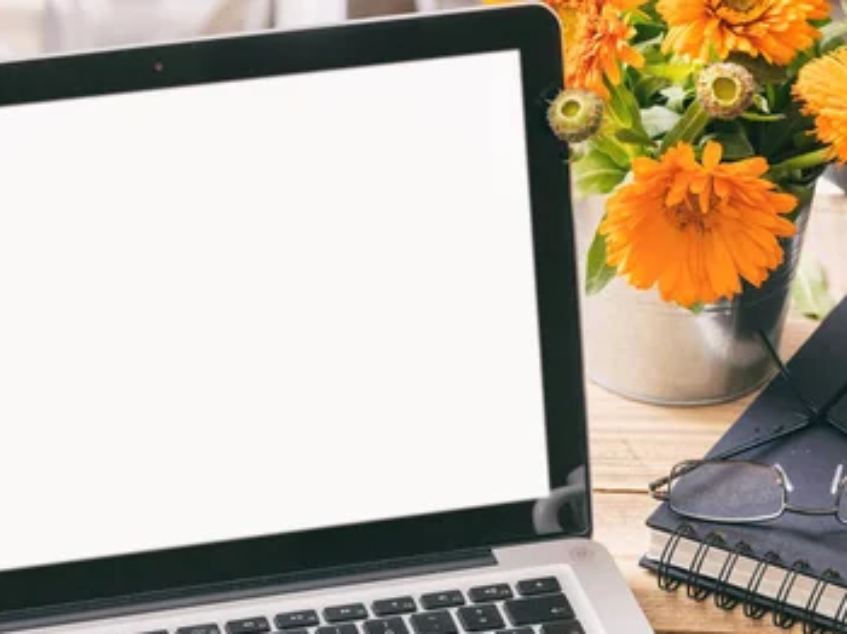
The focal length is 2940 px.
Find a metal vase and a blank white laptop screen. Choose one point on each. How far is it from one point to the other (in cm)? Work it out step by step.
Metal vase: at (681, 335), depth ≈ 131.9 cm
Blank white laptop screen: at (168, 320), depth ≈ 116.5 cm
Offset across the image ≈ 22.6 cm
Depth offset = 131.9 - 116.5 = 15.4 cm
Straight-line distance = √(offset across the image² + depth offset²) = √(22.6² + 15.4²) = 27.3 cm
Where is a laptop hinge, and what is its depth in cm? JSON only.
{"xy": [199, 596], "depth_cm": 117.3}
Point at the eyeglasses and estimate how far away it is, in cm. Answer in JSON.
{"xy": [845, 492], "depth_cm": 124.6}
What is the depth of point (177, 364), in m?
1.168
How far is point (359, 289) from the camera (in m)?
1.179
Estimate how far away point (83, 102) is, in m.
1.138
